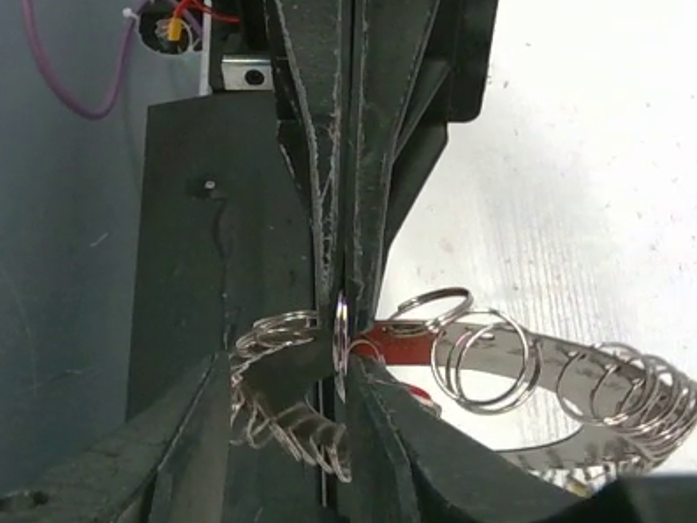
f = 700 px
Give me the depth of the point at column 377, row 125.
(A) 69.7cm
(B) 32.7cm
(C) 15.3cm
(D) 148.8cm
C
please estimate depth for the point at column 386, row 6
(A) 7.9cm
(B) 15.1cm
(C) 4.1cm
B
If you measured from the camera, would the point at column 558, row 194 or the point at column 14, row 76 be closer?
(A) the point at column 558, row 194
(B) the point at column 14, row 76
A
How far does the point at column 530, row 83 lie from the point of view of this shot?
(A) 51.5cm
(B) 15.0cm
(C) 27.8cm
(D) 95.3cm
A
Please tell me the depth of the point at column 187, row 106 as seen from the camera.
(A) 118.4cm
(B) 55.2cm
B
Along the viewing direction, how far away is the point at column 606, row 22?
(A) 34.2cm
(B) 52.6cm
B
